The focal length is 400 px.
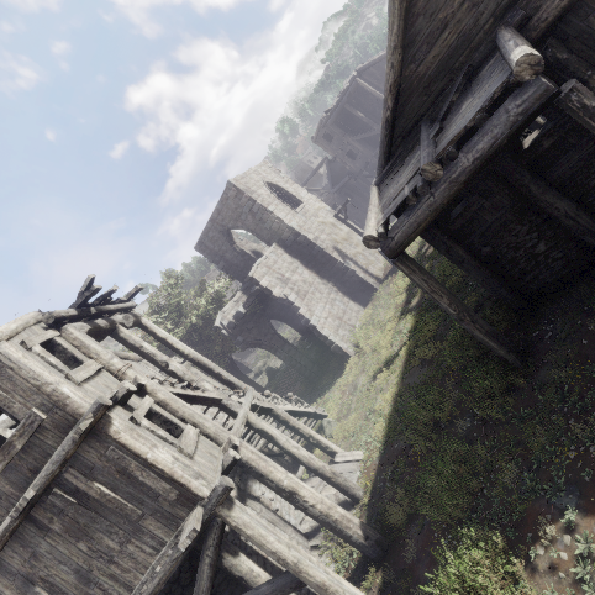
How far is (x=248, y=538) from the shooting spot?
795 cm

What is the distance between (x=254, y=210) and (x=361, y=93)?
19262 millimetres

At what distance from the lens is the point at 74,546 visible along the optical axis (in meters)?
7.93

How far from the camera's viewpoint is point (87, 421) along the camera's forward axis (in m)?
7.58

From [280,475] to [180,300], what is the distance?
1710 centimetres

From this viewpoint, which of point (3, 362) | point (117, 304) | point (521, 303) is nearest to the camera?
point (3, 362)

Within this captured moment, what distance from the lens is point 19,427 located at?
775 centimetres

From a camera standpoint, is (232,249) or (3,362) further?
(232,249)

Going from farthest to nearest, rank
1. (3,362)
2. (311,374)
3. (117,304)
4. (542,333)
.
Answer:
(311,374) → (117,304) → (542,333) → (3,362)

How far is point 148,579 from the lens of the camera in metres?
7.96

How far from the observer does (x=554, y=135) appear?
8.24m

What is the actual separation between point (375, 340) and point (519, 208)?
11.7 metres

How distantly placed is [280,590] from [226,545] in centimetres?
269

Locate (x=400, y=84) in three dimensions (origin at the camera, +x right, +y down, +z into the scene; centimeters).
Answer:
(241, -502, 889)

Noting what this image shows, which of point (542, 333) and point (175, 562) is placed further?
point (542, 333)

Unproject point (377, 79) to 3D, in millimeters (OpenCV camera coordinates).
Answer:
(7137, -19656, 33923)

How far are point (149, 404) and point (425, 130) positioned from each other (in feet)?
29.7

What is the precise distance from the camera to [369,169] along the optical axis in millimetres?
40660

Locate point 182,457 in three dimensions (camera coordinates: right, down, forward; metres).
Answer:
(-2.40, 3.26, 8.48)

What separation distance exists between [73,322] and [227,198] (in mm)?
15066

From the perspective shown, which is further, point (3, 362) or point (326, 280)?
point (326, 280)

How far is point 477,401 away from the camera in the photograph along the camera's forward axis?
33.0ft

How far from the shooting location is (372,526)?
436 inches
